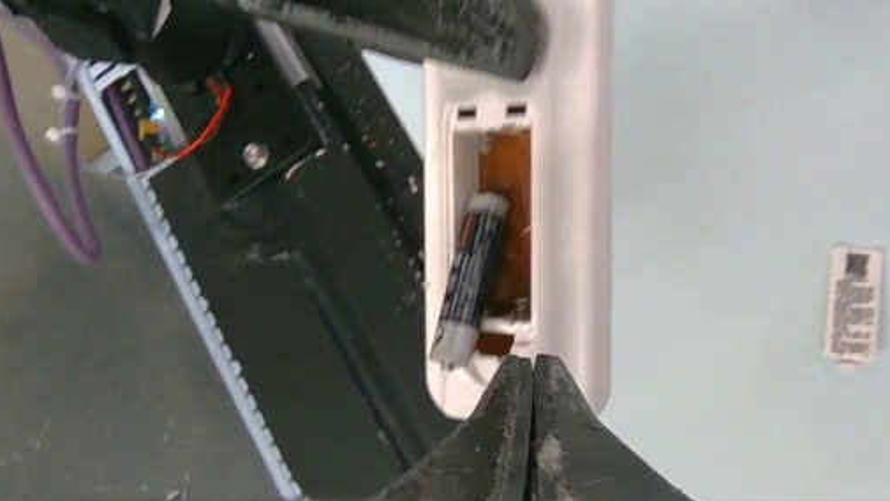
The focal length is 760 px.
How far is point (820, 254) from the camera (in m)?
0.377
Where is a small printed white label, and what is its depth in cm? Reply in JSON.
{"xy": [855, 295], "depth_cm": 36.9}
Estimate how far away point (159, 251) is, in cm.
44.9
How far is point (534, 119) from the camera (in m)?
0.174
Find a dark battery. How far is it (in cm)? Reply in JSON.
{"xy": [482, 239], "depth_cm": 18.4}
